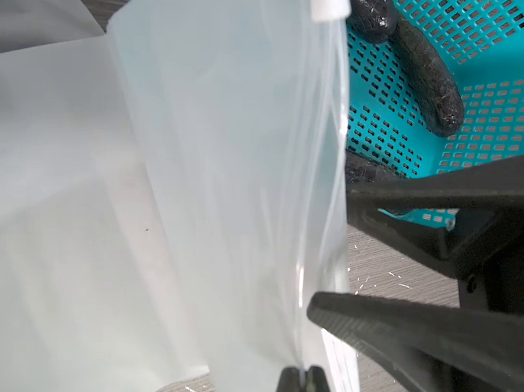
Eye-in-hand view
[request] The dark purple eggplant at pixel x=430, y=77: how long? [cm] Reply in plain English.
[reply] Probably 12.5 centimeters.
[request] How far is the dark purple eggplant at pixel x=430, y=77 from where the picture was taken? [cm] Reply in plain English.
[reply] I'd estimate 34.0 centimeters.
